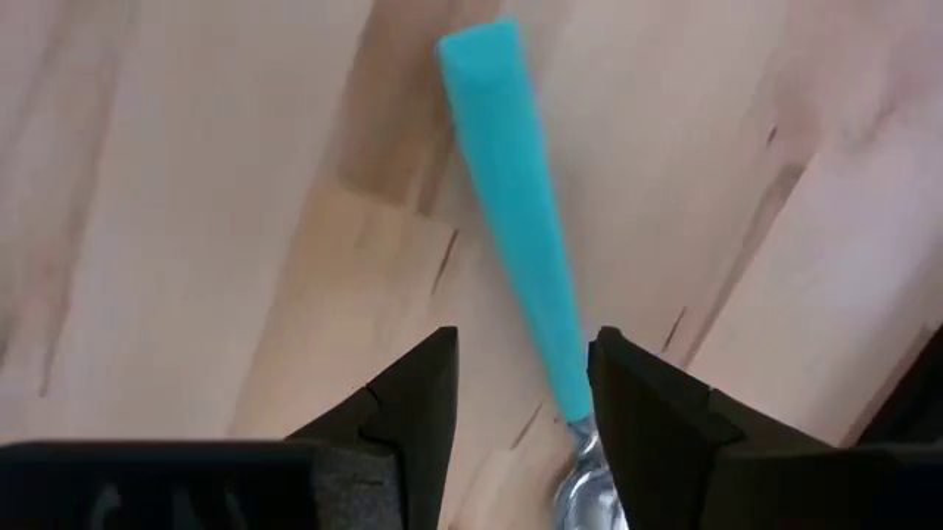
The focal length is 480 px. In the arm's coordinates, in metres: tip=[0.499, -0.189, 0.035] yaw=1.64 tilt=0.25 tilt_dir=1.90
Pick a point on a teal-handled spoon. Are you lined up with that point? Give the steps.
Teal-handled spoon: at (513, 206)
Going straight down, the gripper lands at: (470, 285)
Error right in the image ≈ 0.006 m
Error up in the image ≈ 0.029 m
Image right, in the arm's axes = (cos(yaw), sin(yaw)) = (cos(1.64), sin(1.64)) = (-0.069, 0.998)
Image up, in the arm's axes = (-sin(yaw), cos(yaw)) = (-0.998, -0.069)
Move = error right * image right + error up * image up = 0.006 * (-0.069, 0.998) + 0.029 * (-0.998, -0.069) = (-0.029, 0.004) m
Goal = tip + move = (0.499, -0.189) + (-0.029, 0.004) = (0.470, -0.185) m
Distance to move = sqrt((-0.029)^2 + 0.004^2) = 0.029 m
Lined up (within 0.02 m)? 0.029 >= 0.02, so no
